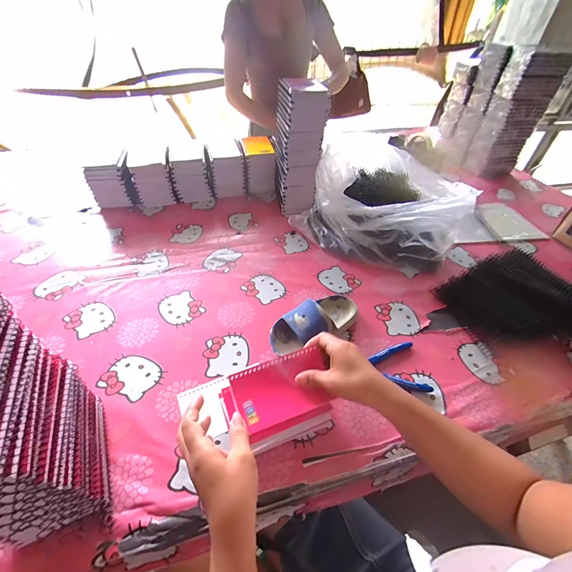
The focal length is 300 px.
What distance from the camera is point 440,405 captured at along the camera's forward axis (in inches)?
17.38

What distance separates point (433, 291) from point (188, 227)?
0.583 metres

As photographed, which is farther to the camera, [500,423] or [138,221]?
[138,221]

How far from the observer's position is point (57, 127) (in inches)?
60.71

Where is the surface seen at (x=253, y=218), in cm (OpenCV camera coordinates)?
(-8.5, -17.8, 79.3)

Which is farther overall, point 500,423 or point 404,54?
point 404,54

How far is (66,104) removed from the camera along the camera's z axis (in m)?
1.514

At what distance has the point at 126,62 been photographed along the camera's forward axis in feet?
4.767

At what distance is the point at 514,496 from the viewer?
0.306m

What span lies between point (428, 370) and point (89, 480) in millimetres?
475

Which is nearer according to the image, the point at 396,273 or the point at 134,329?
the point at 134,329

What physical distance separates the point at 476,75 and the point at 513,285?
33.95 inches

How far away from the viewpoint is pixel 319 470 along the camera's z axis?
0.376 metres

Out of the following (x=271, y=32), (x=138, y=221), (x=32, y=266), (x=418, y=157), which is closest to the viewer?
(x=32, y=266)

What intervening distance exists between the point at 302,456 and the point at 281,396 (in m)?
0.078

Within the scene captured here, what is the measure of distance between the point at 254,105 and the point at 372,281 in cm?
107.4

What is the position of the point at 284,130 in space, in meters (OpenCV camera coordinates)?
(-0.004, -0.358, 0.689)

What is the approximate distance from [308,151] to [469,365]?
56.4 centimetres

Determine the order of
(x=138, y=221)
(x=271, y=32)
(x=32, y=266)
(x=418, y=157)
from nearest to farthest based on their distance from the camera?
1. (x=32, y=266)
2. (x=138, y=221)
3. (x=418, y=157)
4. (x=271, y=32)

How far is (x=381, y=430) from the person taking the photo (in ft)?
1.369

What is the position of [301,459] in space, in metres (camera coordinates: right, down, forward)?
(0.019, 0.222, 0.383)

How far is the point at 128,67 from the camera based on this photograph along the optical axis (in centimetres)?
146.9

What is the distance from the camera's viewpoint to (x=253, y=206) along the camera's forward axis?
0.829 meters
